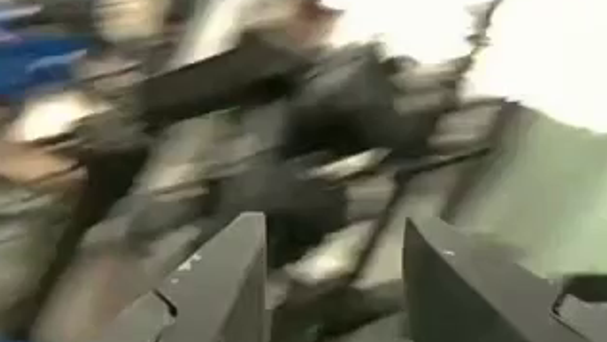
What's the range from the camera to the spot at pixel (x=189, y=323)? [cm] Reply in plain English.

It's about 7 cm away.

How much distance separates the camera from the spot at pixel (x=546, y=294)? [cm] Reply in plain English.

Somewhere near 8 cm.

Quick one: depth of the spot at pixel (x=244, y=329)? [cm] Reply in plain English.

8 cm, roughly.

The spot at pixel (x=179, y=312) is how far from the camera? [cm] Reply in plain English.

About 7 cm from the camera.

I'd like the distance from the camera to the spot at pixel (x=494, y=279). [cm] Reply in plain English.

Approximately 8 cm.

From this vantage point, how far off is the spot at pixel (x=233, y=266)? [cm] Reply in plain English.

Approximately 8 cm.

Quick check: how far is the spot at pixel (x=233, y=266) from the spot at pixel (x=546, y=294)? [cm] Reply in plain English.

4 cm

